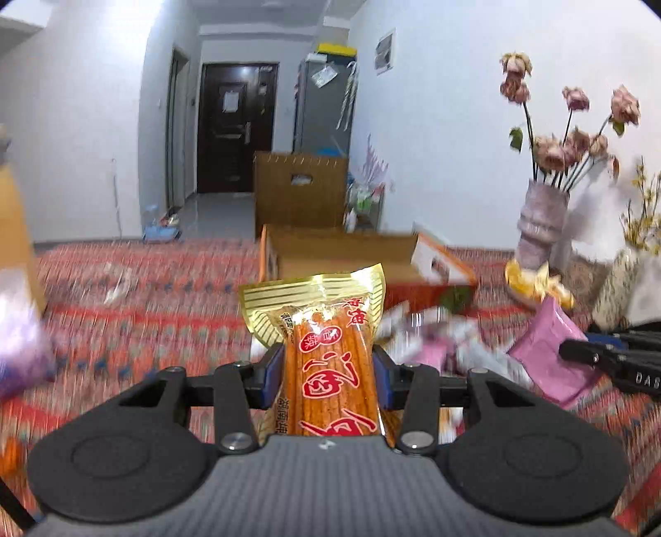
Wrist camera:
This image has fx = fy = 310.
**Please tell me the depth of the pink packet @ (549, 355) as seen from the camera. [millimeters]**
219 millimeters

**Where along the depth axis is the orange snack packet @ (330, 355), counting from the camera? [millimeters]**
139 millimeters

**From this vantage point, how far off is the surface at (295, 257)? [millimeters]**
604 millimeters

